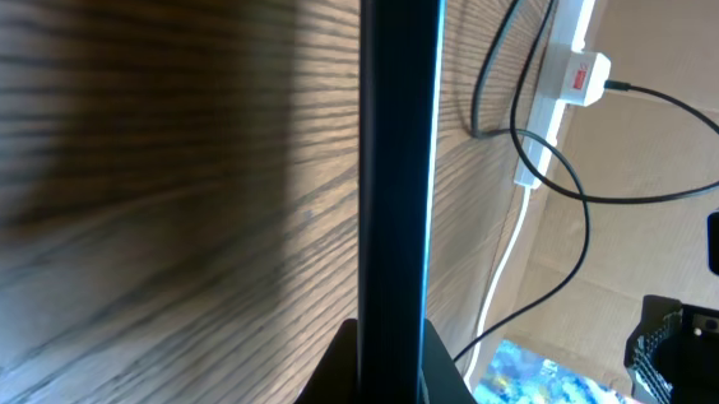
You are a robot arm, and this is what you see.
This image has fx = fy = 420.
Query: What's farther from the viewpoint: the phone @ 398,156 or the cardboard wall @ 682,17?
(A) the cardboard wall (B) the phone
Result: A
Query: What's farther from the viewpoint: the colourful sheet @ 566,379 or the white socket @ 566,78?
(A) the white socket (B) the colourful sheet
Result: B
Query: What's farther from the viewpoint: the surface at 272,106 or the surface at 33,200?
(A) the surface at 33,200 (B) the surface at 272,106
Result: B
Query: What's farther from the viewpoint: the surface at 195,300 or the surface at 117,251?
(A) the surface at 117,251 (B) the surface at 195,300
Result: B
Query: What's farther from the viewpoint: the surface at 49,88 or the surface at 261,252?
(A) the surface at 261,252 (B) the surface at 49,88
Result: A
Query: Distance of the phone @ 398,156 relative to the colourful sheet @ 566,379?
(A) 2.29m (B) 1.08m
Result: B
